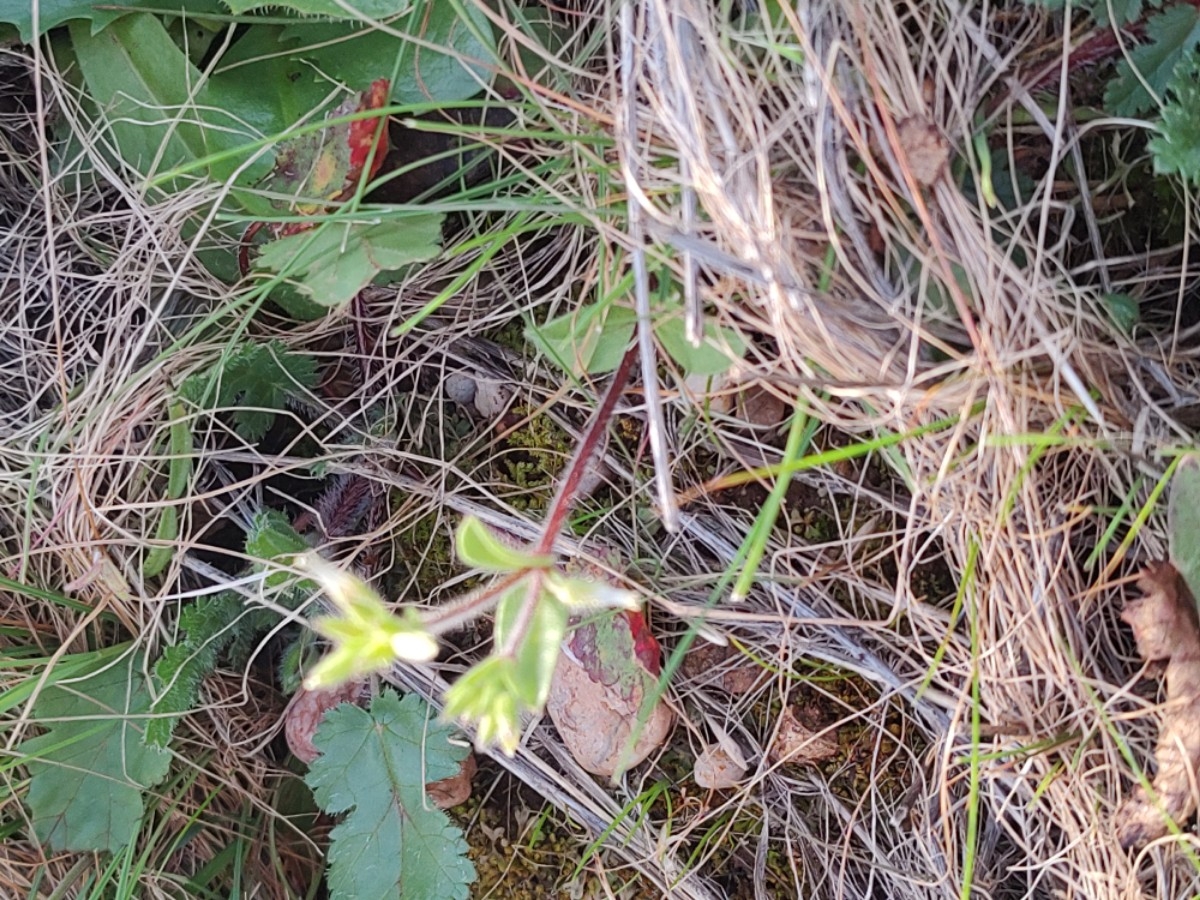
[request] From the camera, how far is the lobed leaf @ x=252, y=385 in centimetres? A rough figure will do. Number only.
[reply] 19
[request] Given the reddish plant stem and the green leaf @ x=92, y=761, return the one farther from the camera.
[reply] green leaf
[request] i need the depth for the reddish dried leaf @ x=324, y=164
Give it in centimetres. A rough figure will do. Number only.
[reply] 18
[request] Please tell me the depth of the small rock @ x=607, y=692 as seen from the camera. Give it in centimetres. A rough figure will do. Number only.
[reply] 18
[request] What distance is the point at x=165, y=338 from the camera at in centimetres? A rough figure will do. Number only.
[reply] 20
